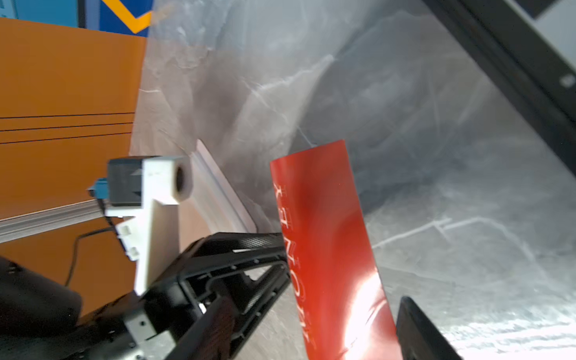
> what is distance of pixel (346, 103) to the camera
Roughly 0.166 meters
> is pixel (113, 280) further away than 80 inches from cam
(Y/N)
N
